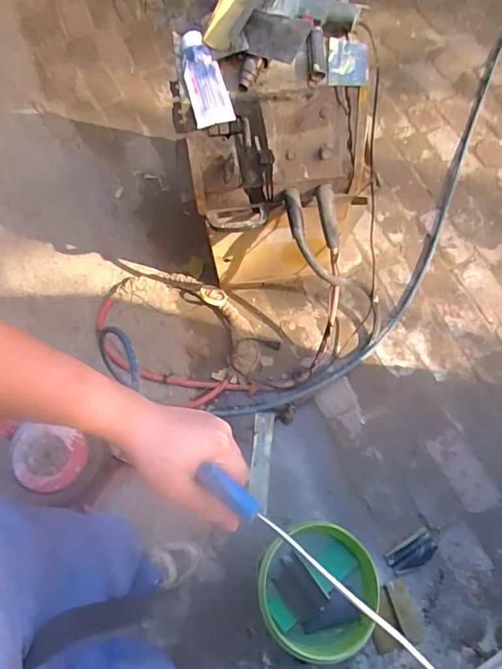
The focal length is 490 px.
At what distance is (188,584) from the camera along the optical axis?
127.2cm

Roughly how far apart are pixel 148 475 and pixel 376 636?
105.5cm

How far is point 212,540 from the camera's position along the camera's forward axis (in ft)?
4.320

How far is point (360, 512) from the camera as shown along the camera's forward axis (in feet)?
4.369

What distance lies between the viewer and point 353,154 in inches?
42.83

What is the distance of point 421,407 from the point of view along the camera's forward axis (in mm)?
1435

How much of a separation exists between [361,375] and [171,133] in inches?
42.93

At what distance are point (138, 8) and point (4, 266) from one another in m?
1.120

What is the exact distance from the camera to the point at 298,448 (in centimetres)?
142.9

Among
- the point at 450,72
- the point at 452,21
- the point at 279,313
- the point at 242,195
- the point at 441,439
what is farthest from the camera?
the point at 452,21

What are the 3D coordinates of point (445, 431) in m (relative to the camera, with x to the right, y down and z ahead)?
(0.557, 0.279, 1.400)

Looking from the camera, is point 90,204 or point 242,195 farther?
point 90,204

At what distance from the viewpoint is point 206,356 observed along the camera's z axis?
1.537m

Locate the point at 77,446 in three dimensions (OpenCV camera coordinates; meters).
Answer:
(-0.438, 0.283, 1.236)

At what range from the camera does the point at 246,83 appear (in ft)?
3.126

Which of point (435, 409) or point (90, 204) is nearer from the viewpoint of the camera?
point (435, 409)

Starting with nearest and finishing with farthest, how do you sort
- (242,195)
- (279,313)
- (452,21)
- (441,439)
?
(242,195) < (441,439) < (279,313) < (452,21)

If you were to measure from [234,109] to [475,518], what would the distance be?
1177 mm

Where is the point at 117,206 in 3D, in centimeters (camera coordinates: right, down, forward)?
(-47.5, -45.4, 173.4)

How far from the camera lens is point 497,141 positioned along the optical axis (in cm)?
182.9

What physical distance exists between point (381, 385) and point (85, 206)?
1179mm

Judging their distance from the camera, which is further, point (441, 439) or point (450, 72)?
point (450, 72)

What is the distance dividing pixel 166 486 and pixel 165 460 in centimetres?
2.3
